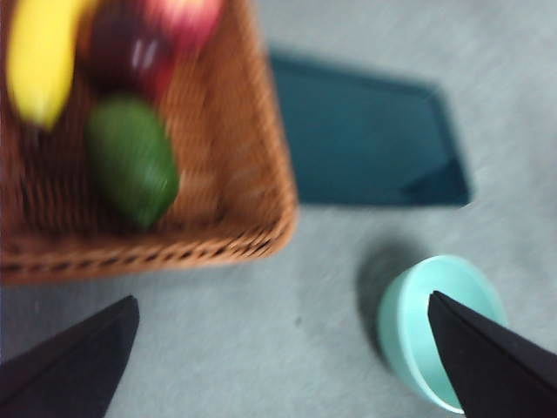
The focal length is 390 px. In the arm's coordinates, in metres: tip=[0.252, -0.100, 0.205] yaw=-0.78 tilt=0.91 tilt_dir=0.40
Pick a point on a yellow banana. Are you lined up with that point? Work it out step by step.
Yellow banana: at (43, 28)
Going straight down, the gripper lands at: (171, 359)
Offset right in the picture ≈ -0.116 m
Offset up in the picture ≈ 0.188 m
Picture right, in the arm's axes = (cos(yaw), sin(yaw)) = (cos(-0.78), sin(-0.78)) = (0.711, -0.703)
Picture up, in the arm's axes = (-sin(yaw), cos(yaw)) = (0.703, 0.711)
Move = offset right · picture right + offset up · picture up = -0.116 · (0.711, -0.703) + 0.188 · (0.703, 0.711) = (0.050, 0.215) m
Goal = tip + move = (0.252, -0.100) + (0.050, 0.215) = (0.302, 0.115) m
Distance to move = √(0.050² + 0.215²) = 0.221 m
Lined up (within 0.02 m)? 0.221 ≥ 0.02, so no
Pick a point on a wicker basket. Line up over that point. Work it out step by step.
Wicker basket: at (232, 212)
Going straight down, the gripper lands at: (171, 359)
Offset right in the picture ≈ 0.027 m
Offset up in the picture ≈ 0.101 m
Picture right, in the arm's axes = (cos(yaw), sin(yaw)) = (cos(-0.78), sin(-0.78)) = (0.711, -0.703)
Picture up, in the arm's axes = (-sin(yaw), cos(yaw)) = (0.703, 0.711)
Move = offset right · picture right + offset up · picture up = 0.027 · (0.711, -0.703) + 0.101 · (0.703, 0.711) = (0.090, 0.053) m
Goal = tip + move = (0.252, -0.100) + (0.090, 0.053) = (0.342, -0.047) m
Distance to move = √(0.090² + 0.053²) = 0.104 m
Lined up already (within 0.02 m)? 0.104 ≥ 0.02, so no
